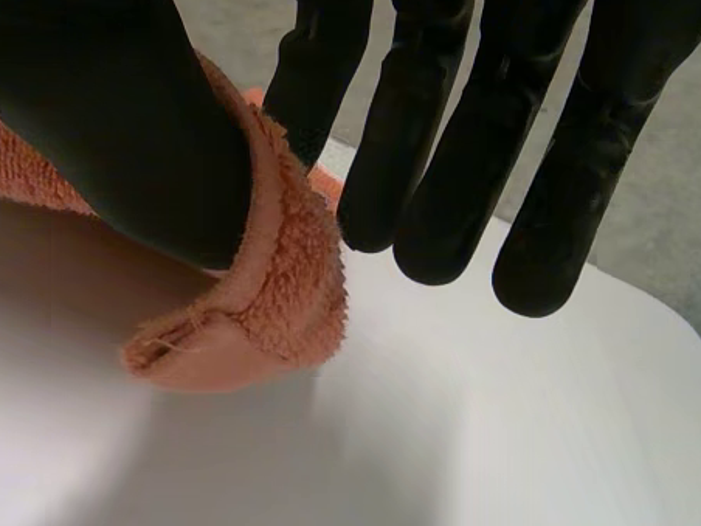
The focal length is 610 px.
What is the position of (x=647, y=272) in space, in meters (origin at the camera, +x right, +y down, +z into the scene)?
(0.297, 0.010, 0.612)

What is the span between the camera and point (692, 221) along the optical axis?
58.8 centimetres

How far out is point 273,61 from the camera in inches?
24.48

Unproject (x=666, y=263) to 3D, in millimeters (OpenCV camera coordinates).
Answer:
(312, 0, 605)

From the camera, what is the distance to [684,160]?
1.876 ft

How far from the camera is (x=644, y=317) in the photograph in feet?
1.646

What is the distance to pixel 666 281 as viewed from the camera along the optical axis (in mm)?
611

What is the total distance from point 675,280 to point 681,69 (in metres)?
0.200

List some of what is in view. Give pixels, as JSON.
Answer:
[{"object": "cloth", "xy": [264, 287]}]

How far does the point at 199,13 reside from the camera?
62.2 cm

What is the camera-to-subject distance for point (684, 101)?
0.557m

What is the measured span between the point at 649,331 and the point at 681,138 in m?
0.205

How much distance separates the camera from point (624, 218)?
1.968 feet
